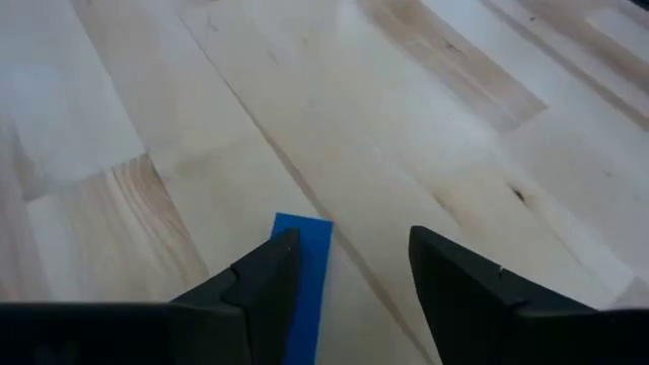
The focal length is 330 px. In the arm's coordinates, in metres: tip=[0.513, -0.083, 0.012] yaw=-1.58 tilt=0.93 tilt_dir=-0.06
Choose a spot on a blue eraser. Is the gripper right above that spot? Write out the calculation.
Blue eraser: pixel (305, 279)
Where the gripper would land: (352, 254)
Gap right in the picture ≈ -0.016 m
Gap up in the picture ≈ -0.011 m
Picture right, in the arm's axes = (cos(yaw), sin(yaw)) = (cos(-1.58), sin(-1.58)) = (-0.009, -1.000)
Picture up, in the arm's axes = (-sin(yaw), cos(yaw)) = (1.000, -0.009)
Move = gap right × picture right + gap up × picture up = -0.016 × (-0.009, -1.000) + (-0.011) × (1.000, -0.009) = (-0.011, 0.016) m
Goal = tip + move = (0.513, -0.083) + (-0.011, 0.016) = (0.502, -0.067) m
Distance to move = √((-0.011)² + 0.016²) = 0.019 m
Lined up (within 0.02 m)? 0.019 < 0.02, so yes
